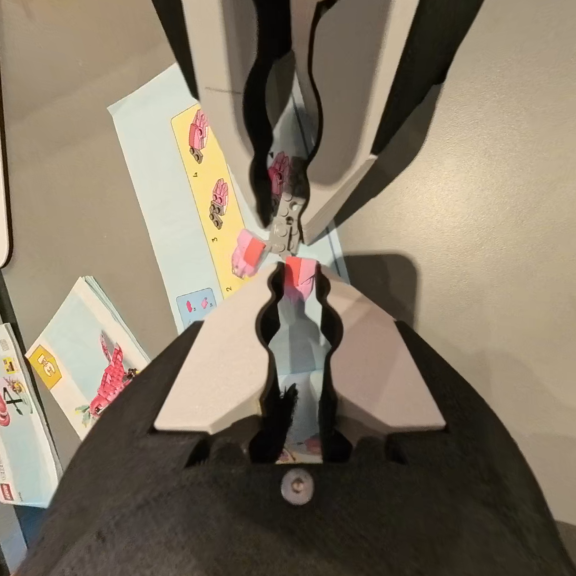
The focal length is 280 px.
(1) Find the distance between the spot at pixel column 285, row 569 and the camera.
Solution: 40 mm
(2) How long would a straight line from the spot at pixel column 211, row 518 to the spot at pixel column 459, row 33 be?
Solution: 116 mm
(3) Roughly how far is the spot at pixel column 168, row 304 from the spot at pixel column 495, row 467 in the actual scene?
Solution: 197 mm
(4) Could you figure out which of the spot at pixel column 409, row 347 and the spot at pixel column 168, row 304 is farther away?
Solution: the spot at pixel column 168, row 304
